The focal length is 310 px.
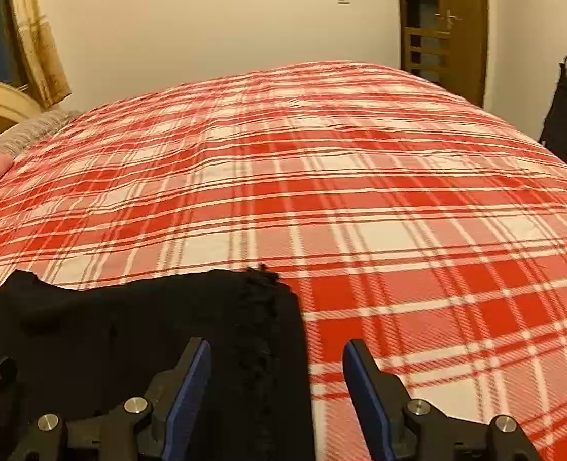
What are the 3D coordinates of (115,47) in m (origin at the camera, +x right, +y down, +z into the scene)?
(-1.077, -1.244, 1.583)

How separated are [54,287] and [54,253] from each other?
0.092 metres

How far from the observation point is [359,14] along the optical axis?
6.245 feet

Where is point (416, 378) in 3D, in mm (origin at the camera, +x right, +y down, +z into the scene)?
(86, 93, 171)

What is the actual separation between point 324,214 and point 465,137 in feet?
1.255

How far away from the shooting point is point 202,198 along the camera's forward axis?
1.222ft

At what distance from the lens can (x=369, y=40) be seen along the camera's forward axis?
6.647 ft

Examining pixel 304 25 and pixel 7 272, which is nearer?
pixel 7 272

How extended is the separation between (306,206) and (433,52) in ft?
7.838

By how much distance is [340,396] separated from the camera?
169 millimetres

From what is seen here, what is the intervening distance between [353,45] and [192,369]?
8.212 feet

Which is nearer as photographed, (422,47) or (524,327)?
(524,327)

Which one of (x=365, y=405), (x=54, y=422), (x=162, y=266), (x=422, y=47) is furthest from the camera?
(x=422, y=47)

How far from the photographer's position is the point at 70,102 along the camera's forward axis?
5.262ft

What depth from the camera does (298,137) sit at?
503mm

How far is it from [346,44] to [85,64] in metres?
1.833

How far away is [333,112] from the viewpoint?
61.1 cm

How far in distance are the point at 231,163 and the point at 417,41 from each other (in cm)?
238.3

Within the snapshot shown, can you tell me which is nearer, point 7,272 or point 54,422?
point 54,422

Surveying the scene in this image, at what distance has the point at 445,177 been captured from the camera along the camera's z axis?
1.218ft

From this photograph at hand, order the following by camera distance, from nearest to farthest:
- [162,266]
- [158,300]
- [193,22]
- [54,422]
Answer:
[54,422] → [158,300] → [162,266] → [193,22]

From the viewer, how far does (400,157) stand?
0.429 m

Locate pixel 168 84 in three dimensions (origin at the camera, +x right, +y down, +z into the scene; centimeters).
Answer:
(-76.9, -102.2, 187.2)
